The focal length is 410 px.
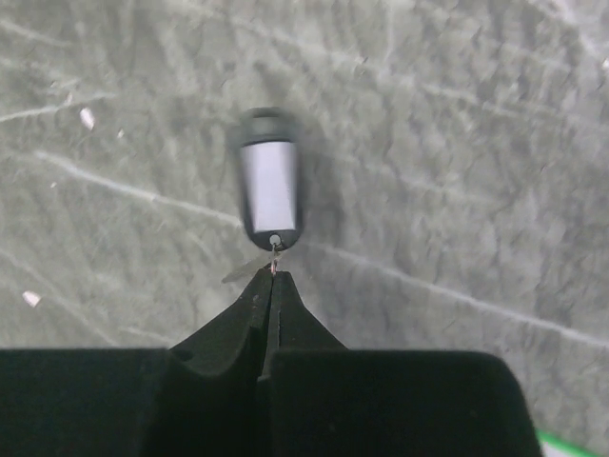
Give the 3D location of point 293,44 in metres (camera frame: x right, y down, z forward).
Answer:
(-0.004, -0.067, 0.149)

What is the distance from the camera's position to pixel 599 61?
0.14 m

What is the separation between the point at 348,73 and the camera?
0.15 meters

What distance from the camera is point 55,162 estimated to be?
0.18m

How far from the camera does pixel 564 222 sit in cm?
16.2

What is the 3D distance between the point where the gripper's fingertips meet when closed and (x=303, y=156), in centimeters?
5.0

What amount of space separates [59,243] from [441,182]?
17.7cm

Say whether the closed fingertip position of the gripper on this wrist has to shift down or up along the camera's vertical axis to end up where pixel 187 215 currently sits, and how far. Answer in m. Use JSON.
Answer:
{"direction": "up", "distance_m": 0.024}

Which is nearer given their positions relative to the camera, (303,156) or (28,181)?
(303,156)

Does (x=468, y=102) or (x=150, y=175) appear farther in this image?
(x=150, y=175)

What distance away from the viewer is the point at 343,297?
0.612 feet

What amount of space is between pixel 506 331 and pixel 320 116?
12.3cm

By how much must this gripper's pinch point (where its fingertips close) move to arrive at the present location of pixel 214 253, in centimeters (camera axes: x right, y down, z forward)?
(-3.0, -0.7, 3.8)

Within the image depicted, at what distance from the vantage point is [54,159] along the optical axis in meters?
0.18

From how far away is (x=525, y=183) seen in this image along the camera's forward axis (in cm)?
15.8

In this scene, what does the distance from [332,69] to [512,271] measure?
0.11m

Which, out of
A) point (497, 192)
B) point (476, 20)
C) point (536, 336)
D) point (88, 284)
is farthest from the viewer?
point (88, 284)

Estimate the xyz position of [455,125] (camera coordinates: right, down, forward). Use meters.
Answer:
(0.055, -0.038, 0.153)

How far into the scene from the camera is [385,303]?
0.18 m

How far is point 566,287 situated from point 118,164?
19.5 cm

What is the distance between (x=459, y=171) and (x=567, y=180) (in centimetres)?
3.9

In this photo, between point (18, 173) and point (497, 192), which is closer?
point (497, 192)

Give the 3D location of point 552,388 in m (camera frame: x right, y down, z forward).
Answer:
(0.113, 0.073, 0.191)

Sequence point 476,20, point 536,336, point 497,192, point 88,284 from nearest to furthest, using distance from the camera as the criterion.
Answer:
1. point 476,20
2. point 497,192
3. point 536,336
4. point 88,284

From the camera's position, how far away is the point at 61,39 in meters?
0.16

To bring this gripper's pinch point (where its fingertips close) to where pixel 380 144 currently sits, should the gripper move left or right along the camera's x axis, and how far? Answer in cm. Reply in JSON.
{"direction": "right", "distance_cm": 4.0}
